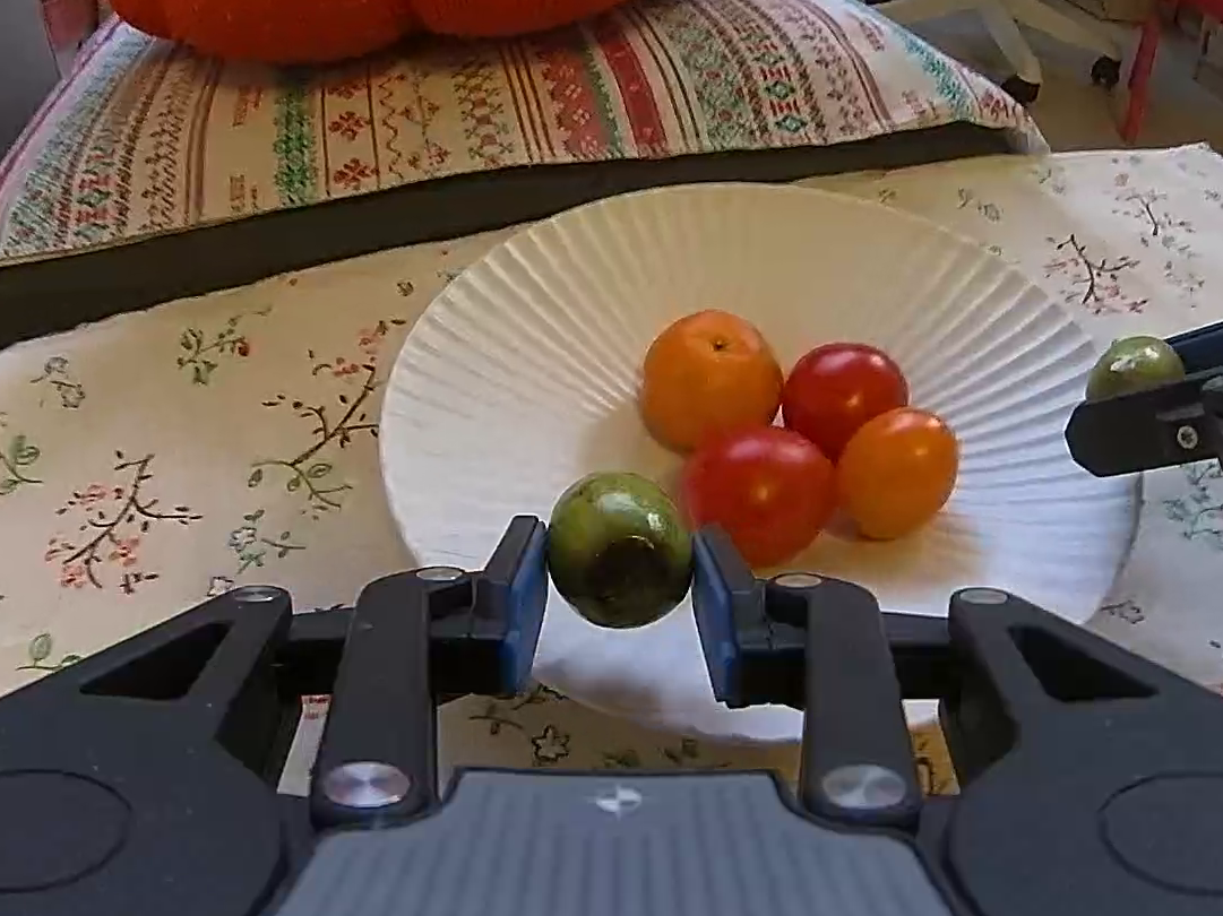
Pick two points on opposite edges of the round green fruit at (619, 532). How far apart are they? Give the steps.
True size ≈ 2.8 cm
Edge pixels: (619, 473), (619, 629)
Size in pixels = 629 − 473 = 156 px
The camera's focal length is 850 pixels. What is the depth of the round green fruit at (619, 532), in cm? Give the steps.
Depth = focal length × true size ÷ size in pixels = 850 × 2.8 ÷ 156 = 15.3 cm
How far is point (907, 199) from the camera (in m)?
0.370
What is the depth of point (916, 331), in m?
0.270
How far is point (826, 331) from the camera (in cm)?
28.0
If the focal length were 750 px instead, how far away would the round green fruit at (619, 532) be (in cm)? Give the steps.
Depth = focal length × true size ÷ size in pixels = 750 × 2.8 ÷ 156 = 13.5 cm
